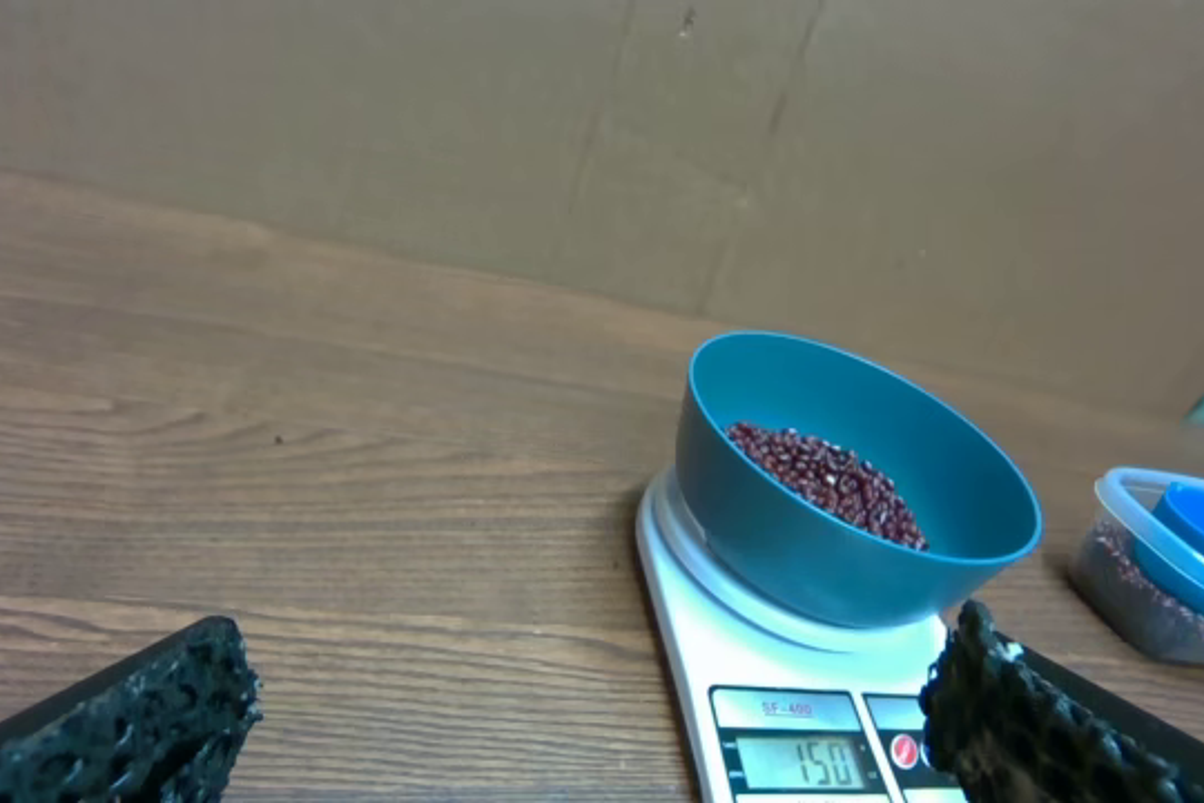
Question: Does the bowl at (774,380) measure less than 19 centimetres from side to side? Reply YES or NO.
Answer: YES

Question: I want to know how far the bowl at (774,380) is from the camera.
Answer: roughly 0.406 metres

